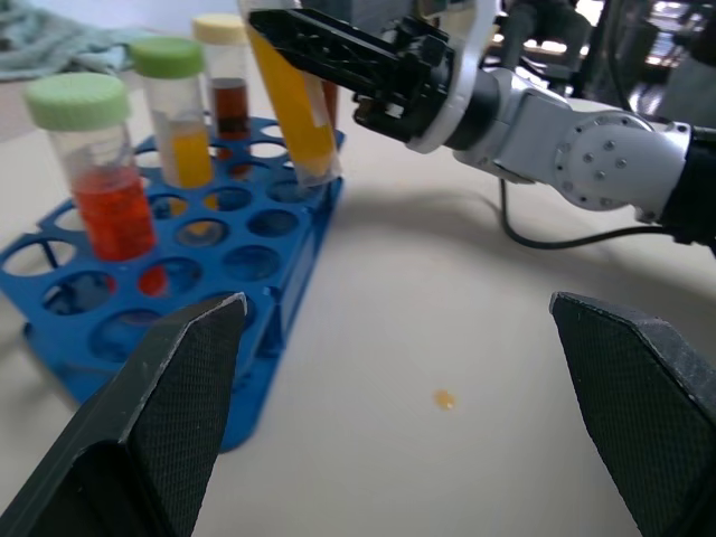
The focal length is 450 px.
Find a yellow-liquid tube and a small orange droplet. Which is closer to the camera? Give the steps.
Yellow-liquid tube: pixel (307, 129), depth ~ 23.5 cm
Small orange droplet: pixel (443, 397), depth ~ 20.8 cm
Depths: 20.8 < 23.5
Closer to the camera: small orange droplet
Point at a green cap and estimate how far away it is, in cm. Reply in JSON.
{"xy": [75, 101], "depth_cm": 15.9}
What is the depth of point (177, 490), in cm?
6.7
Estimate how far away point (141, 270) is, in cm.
20.0
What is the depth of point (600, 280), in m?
0.287
